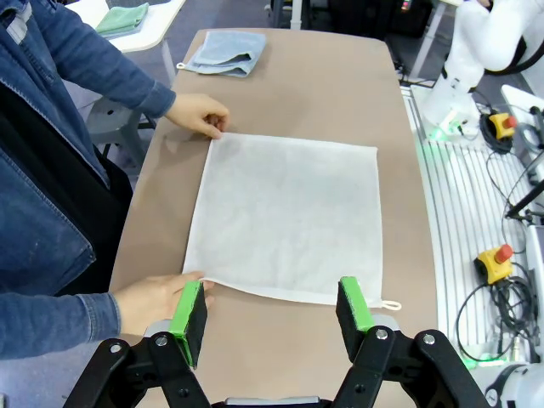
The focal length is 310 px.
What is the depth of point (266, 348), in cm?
46.6
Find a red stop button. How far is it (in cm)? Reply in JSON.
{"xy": [502, 255], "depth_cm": 57.5}
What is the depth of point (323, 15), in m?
2.156
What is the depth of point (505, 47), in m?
0.488
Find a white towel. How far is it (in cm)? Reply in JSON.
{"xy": [289, 212], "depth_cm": 57.2}
